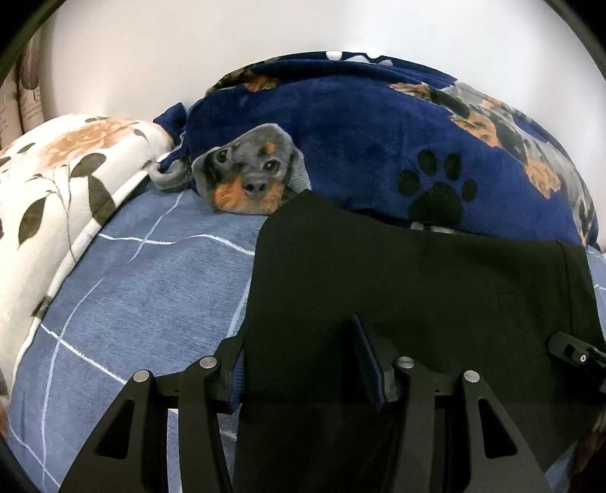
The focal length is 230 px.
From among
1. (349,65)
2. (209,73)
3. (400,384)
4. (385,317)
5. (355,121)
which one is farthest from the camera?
(209,73)

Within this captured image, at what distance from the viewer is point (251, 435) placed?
0.073 meters

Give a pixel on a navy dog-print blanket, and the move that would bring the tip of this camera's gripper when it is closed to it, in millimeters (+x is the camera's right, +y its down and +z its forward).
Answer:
(379,132), offset (59, -132, 27)

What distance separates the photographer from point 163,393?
0.199 ft

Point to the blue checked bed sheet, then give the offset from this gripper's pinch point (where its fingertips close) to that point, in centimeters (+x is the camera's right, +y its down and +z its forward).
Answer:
(143, 288), offset (-11.7, -1.2, 1.1)

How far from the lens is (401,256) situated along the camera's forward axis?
0.139 m

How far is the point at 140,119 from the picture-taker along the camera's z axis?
29.7 cm

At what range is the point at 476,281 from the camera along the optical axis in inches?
5.01

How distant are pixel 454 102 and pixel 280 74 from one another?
0.198 metres

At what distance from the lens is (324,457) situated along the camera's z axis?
0.233 feet

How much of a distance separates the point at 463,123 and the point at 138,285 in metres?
0.309

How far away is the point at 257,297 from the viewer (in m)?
0.113

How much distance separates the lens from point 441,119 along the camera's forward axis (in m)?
0.152

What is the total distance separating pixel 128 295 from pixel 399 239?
19.8cm

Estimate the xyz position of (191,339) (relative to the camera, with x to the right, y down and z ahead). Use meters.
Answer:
(-0.067, 0.049, 0.122)

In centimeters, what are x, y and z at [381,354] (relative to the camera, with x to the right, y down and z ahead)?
(2.9, 3.6, 7.9)

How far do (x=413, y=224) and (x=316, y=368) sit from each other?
145 mm

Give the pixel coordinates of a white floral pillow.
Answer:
[57, 181]

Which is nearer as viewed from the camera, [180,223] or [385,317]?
[385,317]

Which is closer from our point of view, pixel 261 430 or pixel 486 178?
pixel 261 430
